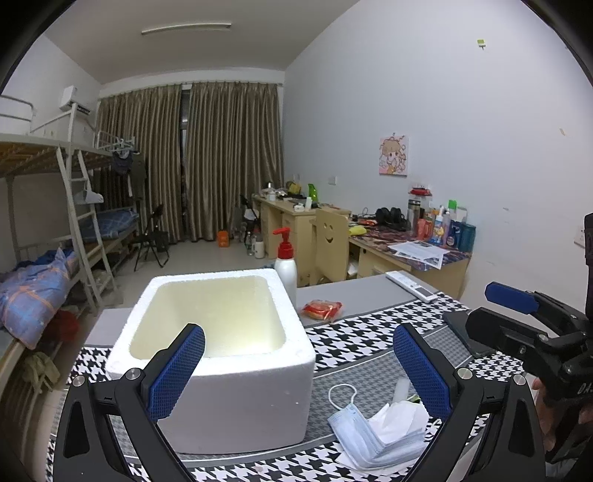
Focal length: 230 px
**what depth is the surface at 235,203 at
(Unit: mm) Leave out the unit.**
3666

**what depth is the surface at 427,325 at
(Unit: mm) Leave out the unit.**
441

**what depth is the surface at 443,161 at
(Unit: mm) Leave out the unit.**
1085

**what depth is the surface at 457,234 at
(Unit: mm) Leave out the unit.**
1033

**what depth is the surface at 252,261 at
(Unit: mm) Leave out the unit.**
2812

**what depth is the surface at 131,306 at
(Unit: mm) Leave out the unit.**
1653

